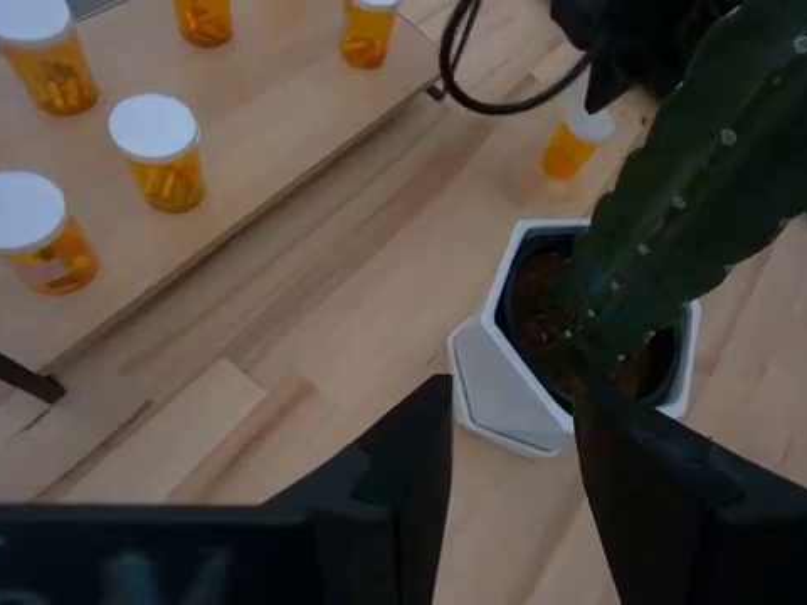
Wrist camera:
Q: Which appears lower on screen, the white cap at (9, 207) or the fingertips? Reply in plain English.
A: The fingertips are lower in the camera image.
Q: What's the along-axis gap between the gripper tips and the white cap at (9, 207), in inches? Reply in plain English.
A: The gripper's remaining advance to be level with the white cap at (9, 207) is 6.8in.
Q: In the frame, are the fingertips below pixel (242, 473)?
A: No.
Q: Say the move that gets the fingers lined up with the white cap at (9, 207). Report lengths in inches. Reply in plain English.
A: The sideways and vertical offset from the gripper's axis to the white cap at (9, 207) is 9.5in left and 0.4in up.
